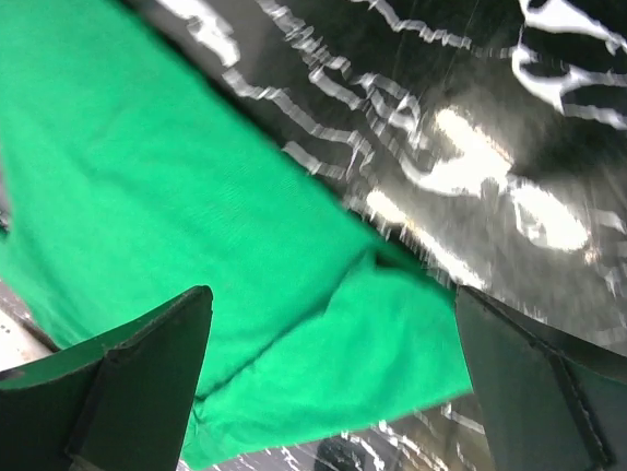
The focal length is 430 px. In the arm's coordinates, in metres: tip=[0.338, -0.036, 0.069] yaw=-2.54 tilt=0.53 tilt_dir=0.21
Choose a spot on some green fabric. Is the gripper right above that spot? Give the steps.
Green fabric: pixel (150, 195)
Spot straight below the gripper: (395, 212)
Offset right in the image ~ -0.162 m
Offset up in the image ~ -0.037 m (measured in the arm's xy plane; from this camera angle, the point appears above the landing spot)
Image right, in the arm's axes = (cos(yaw), sin(yaw)) = (cos(-2.54), sin(-2.54)) = (-0.824, -0.566)
Image up, in the arm's axes = (-sin(yaw), cos(yaw)) = (0.566, -0.824)
Move = offset right * image right + offset up * image up = -0.162 * (-0.824, -0.566) + (-0.037) * (0.566, -0.824) = (0.113, 0.122) m
Goal = tip + move = (0.338, -0.036) + (0.113, 0.122) = (0.451, 0.086) m
Distance to move = sqrt(0.113**2 + 0.122**2) = 0.166 m
Lined up (within 0.02 m)? 0.166 >= 0.02, so no
